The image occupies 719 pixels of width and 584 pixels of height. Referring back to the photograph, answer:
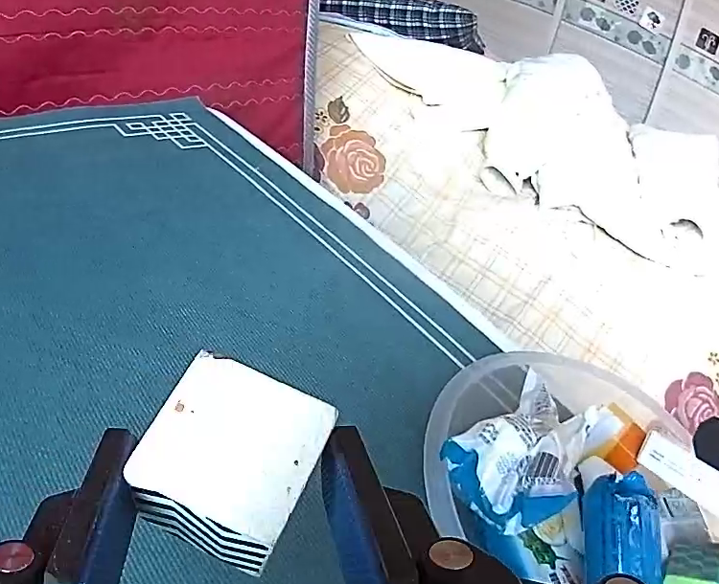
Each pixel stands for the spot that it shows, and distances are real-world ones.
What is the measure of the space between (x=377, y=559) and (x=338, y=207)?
438 millimetres

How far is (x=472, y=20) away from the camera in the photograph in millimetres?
1185

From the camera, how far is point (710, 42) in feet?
9.311

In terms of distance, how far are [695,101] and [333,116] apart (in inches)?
117.86

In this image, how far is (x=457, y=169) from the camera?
3.536 ft

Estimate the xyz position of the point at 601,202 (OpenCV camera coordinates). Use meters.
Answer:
(0.455, -0.162, 1.032)

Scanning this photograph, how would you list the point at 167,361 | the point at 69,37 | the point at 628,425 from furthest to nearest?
1. the point at 69,37
2. the point at 628,425
3. the point at 167,361

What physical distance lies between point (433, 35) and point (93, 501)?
1318 millimetres

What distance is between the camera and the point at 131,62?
0.592m

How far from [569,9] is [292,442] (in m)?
3.690

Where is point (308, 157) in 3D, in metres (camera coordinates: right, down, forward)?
(-0.075, -0.205, 0.891)

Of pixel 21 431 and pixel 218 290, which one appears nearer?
pixel 21 431

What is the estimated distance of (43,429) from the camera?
0.235m

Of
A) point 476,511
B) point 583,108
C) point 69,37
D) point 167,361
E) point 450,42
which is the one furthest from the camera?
point 450,42

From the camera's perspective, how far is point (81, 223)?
36.5 centimetres

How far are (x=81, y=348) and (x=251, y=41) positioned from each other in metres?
0.577

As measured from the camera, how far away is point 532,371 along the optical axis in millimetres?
319

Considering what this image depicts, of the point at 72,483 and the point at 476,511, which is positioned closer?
the point at 72,483

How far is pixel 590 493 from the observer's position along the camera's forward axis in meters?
0.233

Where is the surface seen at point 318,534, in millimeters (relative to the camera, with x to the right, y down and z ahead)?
(-15, 107, 247)

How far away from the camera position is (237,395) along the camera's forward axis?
0.361ft

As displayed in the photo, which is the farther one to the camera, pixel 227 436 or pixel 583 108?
pixel 583 108

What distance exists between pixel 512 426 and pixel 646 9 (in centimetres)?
358.5
